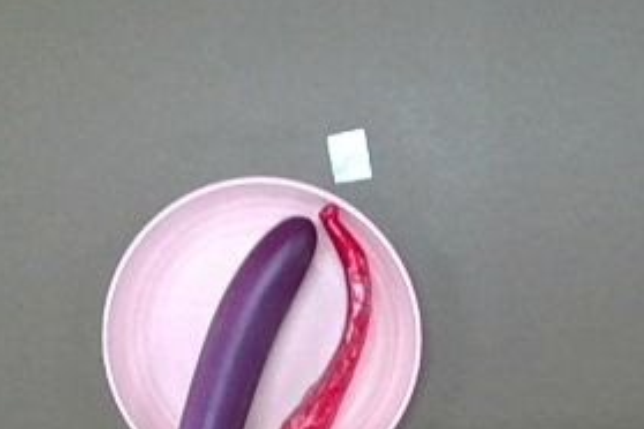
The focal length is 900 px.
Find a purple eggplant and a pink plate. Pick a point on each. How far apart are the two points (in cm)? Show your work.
Purple eggplant: pixel (225, 374), depth ~ 53.6 cm
Pink plate: pixel (153, 324), depth ~ 56.8 cm
Offset across the image ~ 5.8 cm
Depth offset = 56.8 - 53.6 = 3.2 cm
Straight-line distance = sqrt(offset across the image**2 + depth offset**2) = sqrt(5.8**2 + 3.2**2) = 6.6 cm
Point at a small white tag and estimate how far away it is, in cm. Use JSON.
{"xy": [349, 155], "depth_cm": 56.4}
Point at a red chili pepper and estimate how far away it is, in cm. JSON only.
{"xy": [349, 356], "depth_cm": 55.6}
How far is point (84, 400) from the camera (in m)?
0.587
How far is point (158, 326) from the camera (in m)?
0.569
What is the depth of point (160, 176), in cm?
57.3
